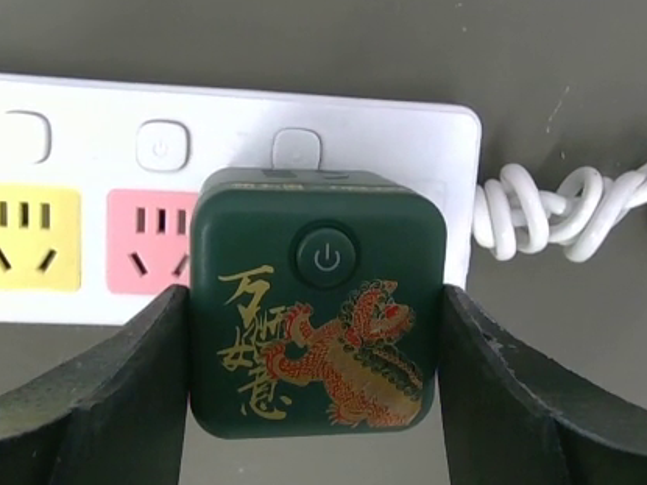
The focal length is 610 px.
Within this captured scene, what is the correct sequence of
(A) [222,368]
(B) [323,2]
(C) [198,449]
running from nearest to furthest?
(A) [222,368], (B) [323,2], (C) [198,449]

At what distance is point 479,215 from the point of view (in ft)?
0.719

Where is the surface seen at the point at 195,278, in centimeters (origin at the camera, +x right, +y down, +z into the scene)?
(-2.7, 0.8, 13.1)

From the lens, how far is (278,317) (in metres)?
0.131

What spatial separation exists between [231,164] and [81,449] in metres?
0.128

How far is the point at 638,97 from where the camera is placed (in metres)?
0.231

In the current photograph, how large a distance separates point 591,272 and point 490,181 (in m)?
0.063

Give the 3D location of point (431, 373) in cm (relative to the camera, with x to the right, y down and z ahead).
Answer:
(2.4, 2.9, 13.8)

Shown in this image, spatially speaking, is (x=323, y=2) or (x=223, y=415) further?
(x=323, y=2)

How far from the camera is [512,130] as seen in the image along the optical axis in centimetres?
22.8

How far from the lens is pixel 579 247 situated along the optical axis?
229 mm

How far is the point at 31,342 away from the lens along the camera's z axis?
0.746ft

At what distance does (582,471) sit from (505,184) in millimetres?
170

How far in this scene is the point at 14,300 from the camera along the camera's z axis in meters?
0.194

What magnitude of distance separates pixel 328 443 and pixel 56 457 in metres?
0.192

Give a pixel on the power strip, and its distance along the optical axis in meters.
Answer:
[24, 136], 0.183 meters

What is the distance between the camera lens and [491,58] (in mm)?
222

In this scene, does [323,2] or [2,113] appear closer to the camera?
[2,113]
